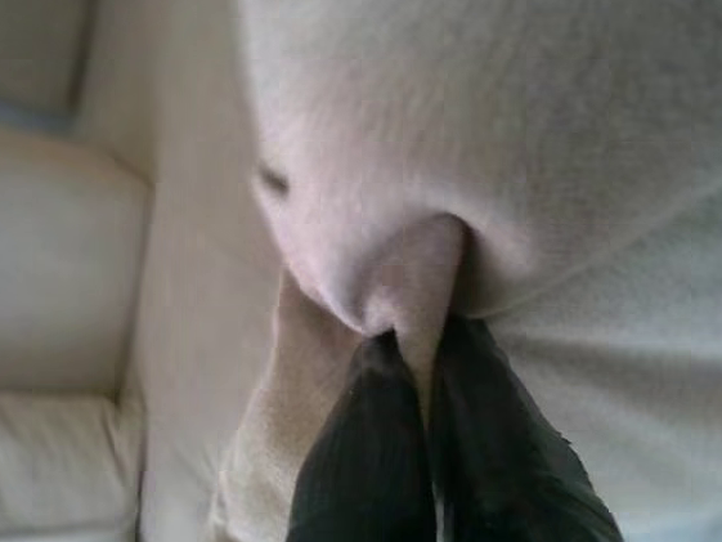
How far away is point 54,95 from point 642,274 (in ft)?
3.499

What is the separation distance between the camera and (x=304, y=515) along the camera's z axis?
61 mm

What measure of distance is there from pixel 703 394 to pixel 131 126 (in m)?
0.856

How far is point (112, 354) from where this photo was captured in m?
0.787

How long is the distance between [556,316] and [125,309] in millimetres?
798

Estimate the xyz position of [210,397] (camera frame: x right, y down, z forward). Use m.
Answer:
(-0.169, 0.142, 0.579)

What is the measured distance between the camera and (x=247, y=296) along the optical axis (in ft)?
1.675

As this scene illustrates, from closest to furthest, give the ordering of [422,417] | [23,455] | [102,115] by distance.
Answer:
[422,417] < [23,455] < [102,115]

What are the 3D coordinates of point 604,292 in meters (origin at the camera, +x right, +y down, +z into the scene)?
(0.039, 0.004, 0.083)

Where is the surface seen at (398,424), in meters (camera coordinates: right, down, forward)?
(0.005, 0.020, 0.066)

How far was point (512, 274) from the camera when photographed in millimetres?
70

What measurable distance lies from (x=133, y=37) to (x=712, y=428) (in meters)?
0.914

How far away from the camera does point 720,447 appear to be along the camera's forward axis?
0.107 m

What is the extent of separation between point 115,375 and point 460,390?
0.837 metres

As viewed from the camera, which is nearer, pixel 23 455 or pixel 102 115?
pixel 23 455

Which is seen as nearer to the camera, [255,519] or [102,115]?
[255,519]

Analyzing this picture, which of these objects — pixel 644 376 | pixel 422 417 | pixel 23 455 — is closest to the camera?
pixel 422 417

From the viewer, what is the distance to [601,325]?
0.091 metres

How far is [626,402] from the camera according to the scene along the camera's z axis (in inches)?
4.13

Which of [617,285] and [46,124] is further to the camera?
[46,124]

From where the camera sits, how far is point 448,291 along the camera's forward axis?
71 millimetres

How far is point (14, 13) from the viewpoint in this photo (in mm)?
847
